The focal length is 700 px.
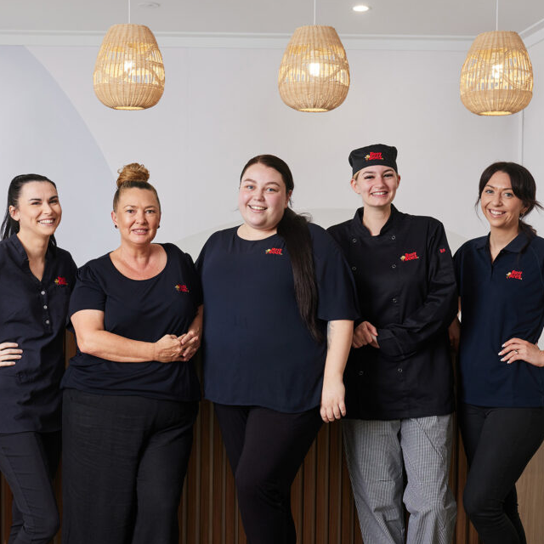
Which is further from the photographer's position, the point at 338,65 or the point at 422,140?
the point at 422,140

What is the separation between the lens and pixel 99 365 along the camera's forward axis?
213 centimetres

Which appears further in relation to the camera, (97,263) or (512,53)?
(512,53)

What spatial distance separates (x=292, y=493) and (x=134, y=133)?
153 inches

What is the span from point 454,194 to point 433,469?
3959 millimetres

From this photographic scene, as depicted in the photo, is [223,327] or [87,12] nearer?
[223,327]

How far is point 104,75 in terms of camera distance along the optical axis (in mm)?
3191

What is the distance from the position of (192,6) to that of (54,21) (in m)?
1.15

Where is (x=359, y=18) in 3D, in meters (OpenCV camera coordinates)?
(0.64, -1.87, 5.21)

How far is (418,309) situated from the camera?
2.25 meters

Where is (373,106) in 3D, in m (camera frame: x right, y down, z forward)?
(0.84, -1.37, 5.82)

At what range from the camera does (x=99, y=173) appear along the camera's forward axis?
5.70 m

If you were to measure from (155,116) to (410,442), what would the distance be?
4136 mm

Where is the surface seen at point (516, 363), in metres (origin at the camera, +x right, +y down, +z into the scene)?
(0.78, 0.29, 2.25)

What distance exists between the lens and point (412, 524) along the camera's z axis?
2.28 m

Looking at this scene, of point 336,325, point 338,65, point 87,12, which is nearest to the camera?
point 336,325

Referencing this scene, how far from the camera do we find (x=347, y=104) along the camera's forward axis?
19.1ft

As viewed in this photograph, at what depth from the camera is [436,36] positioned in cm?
570

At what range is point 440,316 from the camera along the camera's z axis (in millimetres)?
2205

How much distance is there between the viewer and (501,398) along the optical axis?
2246 millimetres

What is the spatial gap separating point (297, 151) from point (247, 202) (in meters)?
3.70

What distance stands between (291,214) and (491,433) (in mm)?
941

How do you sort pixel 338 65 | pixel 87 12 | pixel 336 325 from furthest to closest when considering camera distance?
pixel 87 12 > pixel 338 65 > pixel 336 325
